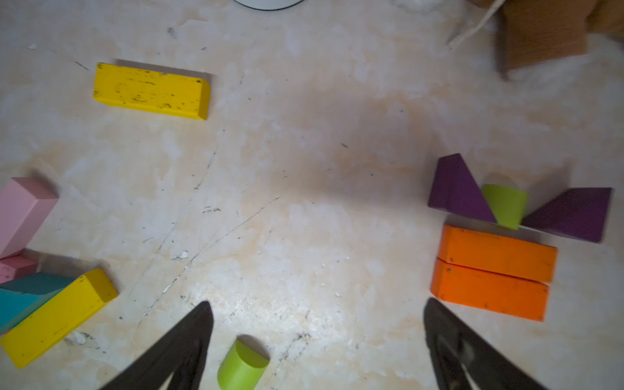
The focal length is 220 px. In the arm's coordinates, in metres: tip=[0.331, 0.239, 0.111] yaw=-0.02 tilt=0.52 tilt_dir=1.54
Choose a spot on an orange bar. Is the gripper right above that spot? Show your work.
Orange bar: at (469, 248)
Where the gripper would land: (312, 260)
Error right in the picture ≈ 0.134 m
Error up in the picture ≈ 0.014 m
Picture right, in the arm's axes = (cos(yaw), sin(yaw)) = (cos(-0.02), sin(-0.02)) = (1.000, -0.020)
Picture up, in the arm's axes = (-sin(yaw), cos(yaw)) = (0.020, 1.000)
Move = error right × picture right + error up × picture up = 0.134 × (1.000, -0.020) + 0.014 × (0.020, 1.000) = (0.134, 0.011) m
Goal = tip + move = (0.331, 0.239) + (0.134, 0.011) = (0.465, 0.250) m
Length of the move = √(0.134² + 0.011²) = 0.134 m
Lined up (within 0.02 m)? 0.134 ≥ 0.02, so no
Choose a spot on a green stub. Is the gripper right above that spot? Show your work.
Green stub: at (505, 199)
Where the gripper would land: (312, 260)
Error right in the picture ≈ 0.164 m
Error up in the picture ≈ 0.052 m
Picture right, in the arm's axes = (cos(yaw), sin(yaw)) = (cos(-0.02), sin(-0.02)) = (1.000, -0.020)
Picture up, in the arm's axes = (-sin(yaw), cos(yaw)) = (0.020, 1.000)
Move = error right × picture right + error up × picture up = 0.164 × (1.000, -0.020) + 0.052 × (0.020, 1.000) = (0.165, 0.049) m
Goal = tip + move = (0.331, 0.239) + (0.165, 0.049) = (0.496, 0.288) m
Length of the move = √(0.165² + 0.049²) = 0.172 m
Lined up (within 0.02 m)? 0.172 ≥ 0.02, so no
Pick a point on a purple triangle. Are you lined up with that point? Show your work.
Purple triangle: at (560, 213)
Where the gripper would land: (312, 260)
Error right in the picture ≈ 0.205 m
Error up in the picture ≈ 0.042 m
Picture right, in the arm's axes = (cos(yaw), sin(yaw)) = (cos(-0.02), sin(-0.02)) = (1.000, -0.020)
Picture up, in the arm's axes = (-sin(yaw), cos(yaw)) = (0.020, 1.000)
Move = error right × picture right + error up × picture up = 0.205 × (1.000, -0.020) + 0.042 × (0.020, 1.000) = (0.206, 0.038) m
Goal = tip + move = (0.331, 0.239) + (0.206, 0.038) = (0.537, 0.277) m
Length of the move = √(0.206² + 0.038²) = 0.209 m
Lined up (within 0.02 m)? 0.209 ≥ 0.02, so no
